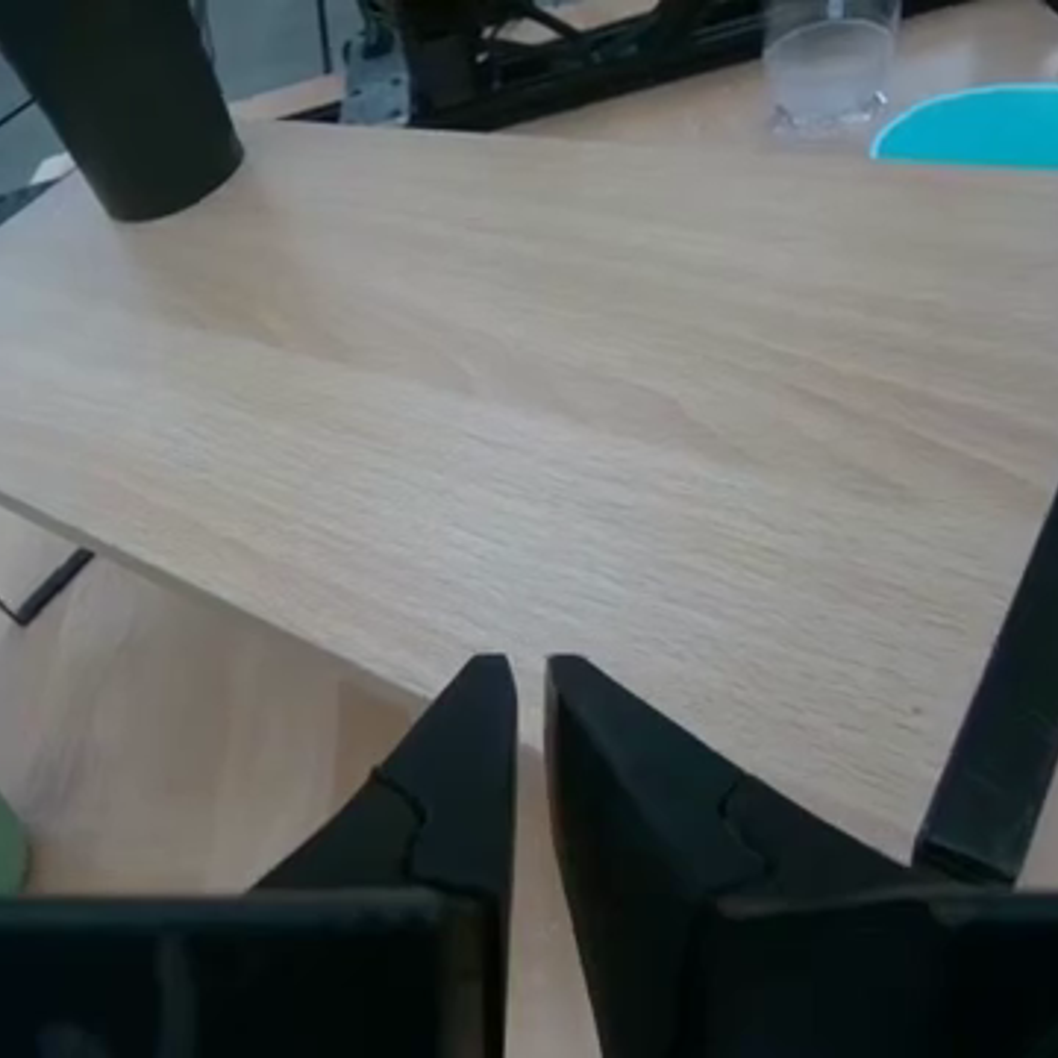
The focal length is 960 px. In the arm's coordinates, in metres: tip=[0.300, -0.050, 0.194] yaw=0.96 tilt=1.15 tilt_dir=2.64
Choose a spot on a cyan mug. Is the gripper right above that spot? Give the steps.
Cyan mug: pixel (1024, 130)
Going straight down, the gripper lands at: (594, 908)
Error right in the picture ≈ 0.195 m
Error up in the picture ≈ 0.302 m
Picture right, in the arm's axes = (cos(yaw), sin(yaw)) = (cos(0.96), sin(0.96)) = (0.574, 0.819)
Picture up, in the arm's axes = (-sin(yaw), cos(yaw)) = (-0.819, 0.574)
Move = error right × picture right + error up × picture up = 0.195 × (0.574, 0.819) + 0.302 × (-0.819, 0.574) = (-0.135, 0.333) m
Goal = tip + move = (0.300, -0.050) + (-0.135, 0.333) = (0.165, 0.283) m
Distance to move = √((-0.135)² + 0.333²) = 0.359 m
Lined up (within 0.02 m)? 0.359 ≥ 0.02, so no
